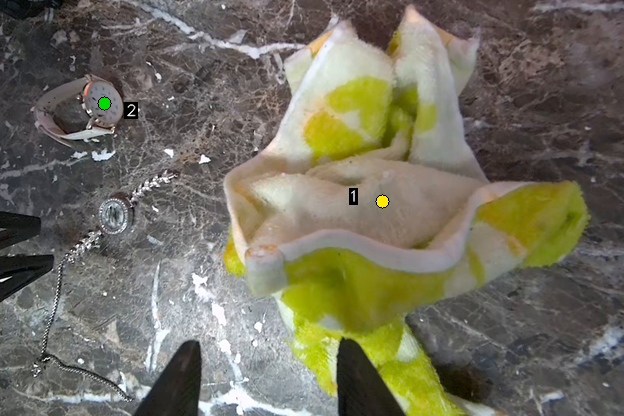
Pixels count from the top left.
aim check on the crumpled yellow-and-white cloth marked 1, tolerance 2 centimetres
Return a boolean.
False

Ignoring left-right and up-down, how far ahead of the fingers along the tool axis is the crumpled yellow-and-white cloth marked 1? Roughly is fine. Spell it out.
Five centimetres.

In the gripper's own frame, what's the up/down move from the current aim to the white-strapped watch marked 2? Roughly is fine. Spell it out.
Up: three centimetres.

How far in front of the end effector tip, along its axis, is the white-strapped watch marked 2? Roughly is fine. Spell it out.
Sixteen centimetres.

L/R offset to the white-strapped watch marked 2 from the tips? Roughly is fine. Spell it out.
Left: twelve centimetres.

